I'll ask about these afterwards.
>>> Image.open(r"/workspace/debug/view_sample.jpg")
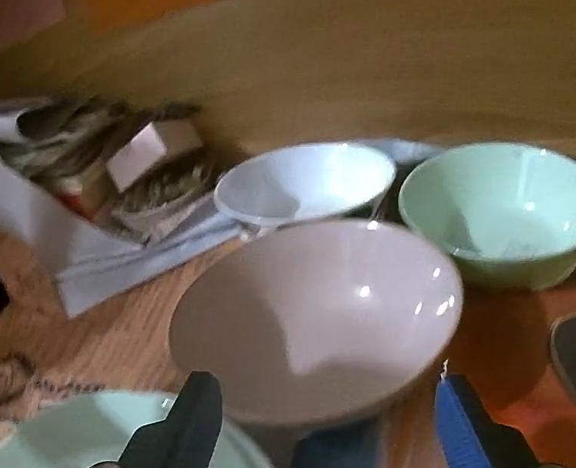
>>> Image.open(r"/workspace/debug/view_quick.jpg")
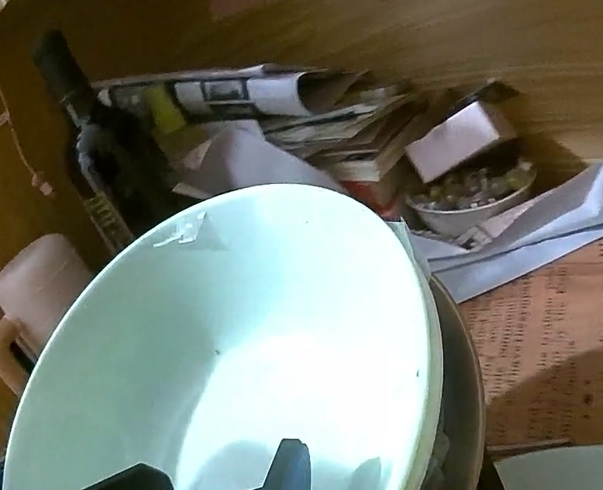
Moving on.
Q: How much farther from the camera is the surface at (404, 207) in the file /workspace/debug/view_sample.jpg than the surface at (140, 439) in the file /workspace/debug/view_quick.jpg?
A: 5.8 in.
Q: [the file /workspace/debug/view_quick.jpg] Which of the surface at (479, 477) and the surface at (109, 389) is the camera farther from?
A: The surface at (109, 389).
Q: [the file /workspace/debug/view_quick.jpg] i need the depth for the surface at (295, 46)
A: 17.7 in.
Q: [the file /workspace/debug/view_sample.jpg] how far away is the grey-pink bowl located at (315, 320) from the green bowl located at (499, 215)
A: 6.7 in.
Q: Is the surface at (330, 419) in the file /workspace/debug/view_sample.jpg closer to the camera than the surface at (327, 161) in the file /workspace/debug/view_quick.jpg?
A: Yep.
